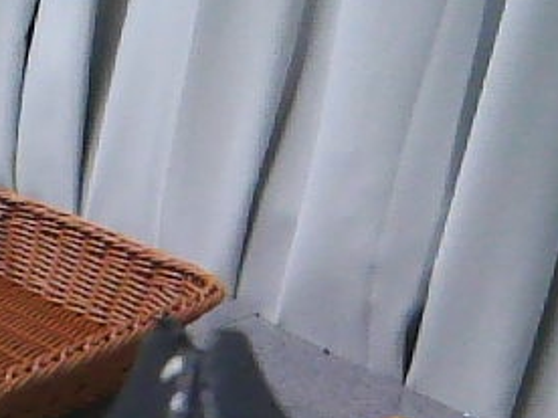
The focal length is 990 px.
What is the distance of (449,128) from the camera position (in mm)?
700

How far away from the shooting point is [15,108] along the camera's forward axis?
36.22 inches

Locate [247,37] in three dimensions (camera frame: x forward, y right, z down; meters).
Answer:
(0.782, -0.025, -0.137)

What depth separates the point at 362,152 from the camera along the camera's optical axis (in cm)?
71.6

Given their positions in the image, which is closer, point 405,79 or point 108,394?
point 108,394

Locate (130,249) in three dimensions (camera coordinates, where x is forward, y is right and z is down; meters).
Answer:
(0.692, -0.104, 0.029)

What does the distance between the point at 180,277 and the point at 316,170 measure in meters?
0.14

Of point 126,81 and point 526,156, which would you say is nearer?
point 526,156

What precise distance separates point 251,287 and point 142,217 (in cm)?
11.8

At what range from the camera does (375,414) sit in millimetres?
690

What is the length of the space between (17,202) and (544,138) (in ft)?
1.25

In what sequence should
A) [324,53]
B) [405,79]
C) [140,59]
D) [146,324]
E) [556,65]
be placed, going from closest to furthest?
[146,324] → [556,65] → [405,79] → [324,53] → [140,59]

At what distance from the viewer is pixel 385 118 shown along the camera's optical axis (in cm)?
70.8

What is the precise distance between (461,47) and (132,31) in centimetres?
29.2

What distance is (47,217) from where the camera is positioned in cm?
72.4

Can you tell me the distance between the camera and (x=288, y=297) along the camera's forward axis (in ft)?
2.58

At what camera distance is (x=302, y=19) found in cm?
77.8

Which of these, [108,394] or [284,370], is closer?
[108,394]

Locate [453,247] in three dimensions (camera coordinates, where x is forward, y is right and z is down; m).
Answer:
(0.705, 0.121, 0.026)

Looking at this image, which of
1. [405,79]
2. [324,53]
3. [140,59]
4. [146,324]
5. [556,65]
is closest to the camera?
[146,324]

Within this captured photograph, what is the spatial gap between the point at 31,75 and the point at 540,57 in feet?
1.52

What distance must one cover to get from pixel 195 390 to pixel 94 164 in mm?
810

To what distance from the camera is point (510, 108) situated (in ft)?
2.20
